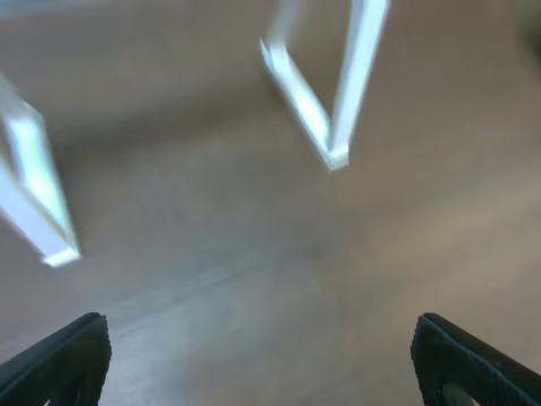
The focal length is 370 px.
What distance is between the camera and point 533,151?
453 millimetres

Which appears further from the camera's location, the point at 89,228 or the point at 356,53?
the point at 89,228

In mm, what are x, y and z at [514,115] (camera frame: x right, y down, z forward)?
(308, -110, 473)

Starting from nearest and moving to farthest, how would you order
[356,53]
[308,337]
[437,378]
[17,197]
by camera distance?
1. [437,378]
2. [17,197]
3. [356,53]
4. [308,337]

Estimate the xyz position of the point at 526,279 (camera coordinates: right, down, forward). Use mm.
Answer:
(261, 78, 381)

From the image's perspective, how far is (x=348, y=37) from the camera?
0.937ft

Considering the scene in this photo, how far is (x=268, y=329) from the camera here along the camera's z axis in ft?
1.069

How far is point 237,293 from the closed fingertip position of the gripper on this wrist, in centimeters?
24.3

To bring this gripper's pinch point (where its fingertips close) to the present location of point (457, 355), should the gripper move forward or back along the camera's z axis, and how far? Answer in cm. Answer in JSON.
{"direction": "back", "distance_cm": 2.0}

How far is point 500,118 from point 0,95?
0.544 metres

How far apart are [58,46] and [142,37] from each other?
97 millimetres

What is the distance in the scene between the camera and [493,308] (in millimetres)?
363

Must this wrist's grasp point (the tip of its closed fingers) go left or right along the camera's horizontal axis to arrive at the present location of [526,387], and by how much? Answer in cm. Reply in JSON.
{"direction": "right", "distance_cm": 4.6}

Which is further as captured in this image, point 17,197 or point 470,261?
point 470,261

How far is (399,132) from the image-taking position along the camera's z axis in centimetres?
43.7

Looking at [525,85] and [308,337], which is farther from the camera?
[525,85]

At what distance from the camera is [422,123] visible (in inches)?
17.62

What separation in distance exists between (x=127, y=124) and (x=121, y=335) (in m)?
0.216

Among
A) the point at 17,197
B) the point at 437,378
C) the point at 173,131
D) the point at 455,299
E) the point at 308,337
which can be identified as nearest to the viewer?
the point at 437,378

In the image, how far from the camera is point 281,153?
403mm

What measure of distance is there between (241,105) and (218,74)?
5.2 centimetres

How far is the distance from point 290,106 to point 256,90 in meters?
0.045

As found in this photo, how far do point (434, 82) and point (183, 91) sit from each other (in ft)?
1.037

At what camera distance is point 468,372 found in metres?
0.075

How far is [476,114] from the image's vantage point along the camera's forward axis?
466 mm

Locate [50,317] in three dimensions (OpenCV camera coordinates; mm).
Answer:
(-187, 97, 305)

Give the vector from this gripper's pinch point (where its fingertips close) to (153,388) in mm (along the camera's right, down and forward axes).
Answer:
(-92, 119, 195)
